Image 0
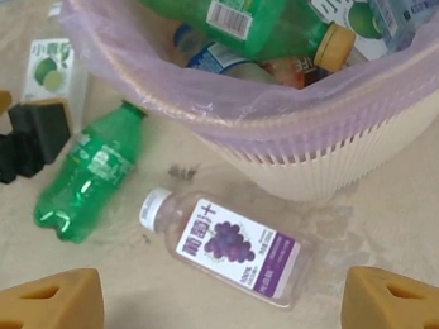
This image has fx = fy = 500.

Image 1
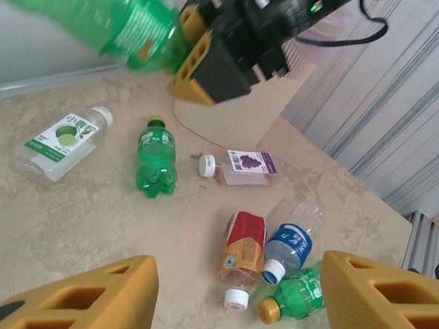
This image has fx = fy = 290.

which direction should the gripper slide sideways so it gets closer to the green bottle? Right.
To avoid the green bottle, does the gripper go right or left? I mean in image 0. Right.
